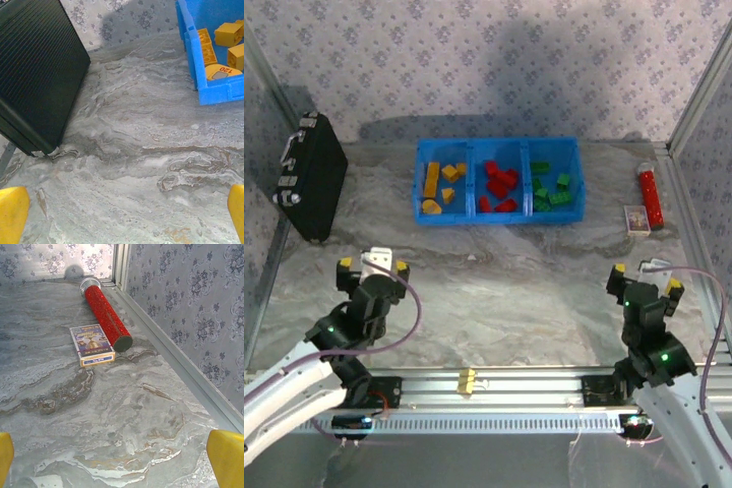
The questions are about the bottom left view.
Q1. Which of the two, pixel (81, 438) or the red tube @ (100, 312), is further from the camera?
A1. I'd go with the red tube @ (100, 312).

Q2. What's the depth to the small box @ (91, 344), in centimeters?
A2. I'd estimate 34.0 centimeters.

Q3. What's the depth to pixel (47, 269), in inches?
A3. It's 21.3 inches away.

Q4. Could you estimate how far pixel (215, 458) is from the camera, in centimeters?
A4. Roughly 9.1 centimeters.

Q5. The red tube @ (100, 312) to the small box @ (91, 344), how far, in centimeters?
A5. That's roughly 8.4 centimeters.

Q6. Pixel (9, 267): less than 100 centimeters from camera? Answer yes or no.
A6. Yes.

